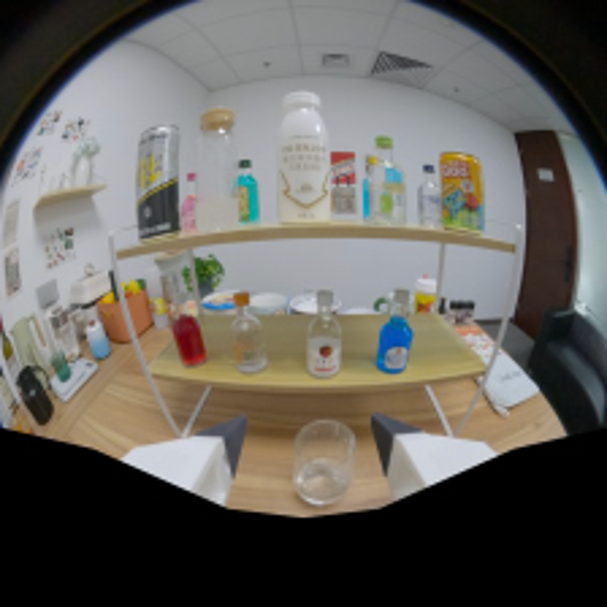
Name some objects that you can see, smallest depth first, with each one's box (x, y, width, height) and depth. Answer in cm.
yellow beverage can: [439, 152, 46, 81]; 17.7 cm
white bottle: [276, 92, 55, 130]; 18.0 cm
clear glass bottle: [195, 108, 43, 125]; 19.1 cm
black beverage can: [135, 125, 44, 113]; 19.1 cm
clear glass bottle: [369, 135, 37, 90]; 19.2 cm
blue liquid bottle: [377, 290, 38, 84]; 24.8 cm
clear glass bottle: [306, 290, 35, 87]; 24.8 cm
clear drinking glass: [293, 420, 62, 87]; 24.9 cm
clear glass bottle: [233, 293, 35, 81]; 25.8 cm
red liquid bottle: [173, 309, 33, 57]; 27.0 cm
clear glass bottle: [417, 165, 25, 63]; 27.4 cm
two-tier wooden shelf: [111, 222, 412, 214]; 29.3 cm
teal liquid bottle: [238, 160, 22, 65]; 29.7 cm
clear glass bottle: [179, 173, 19, 60]; 30.6 cm
green potted plant: [182, 255, 43, 43]; 140.0 cm

